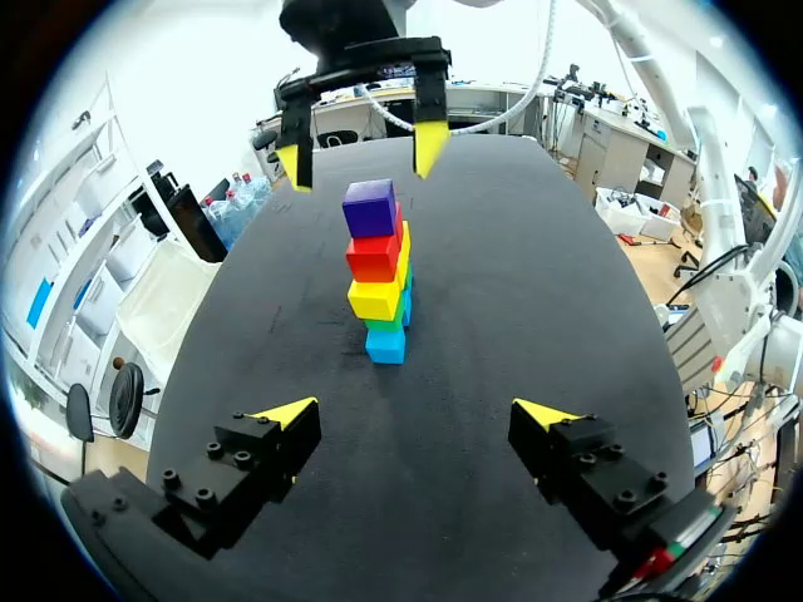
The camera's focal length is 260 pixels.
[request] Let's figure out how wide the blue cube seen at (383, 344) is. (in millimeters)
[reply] 35
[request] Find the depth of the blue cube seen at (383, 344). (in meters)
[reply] 0.230
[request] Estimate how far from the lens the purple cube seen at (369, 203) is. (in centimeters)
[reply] 15.3
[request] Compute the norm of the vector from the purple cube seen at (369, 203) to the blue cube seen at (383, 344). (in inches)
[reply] 4.9
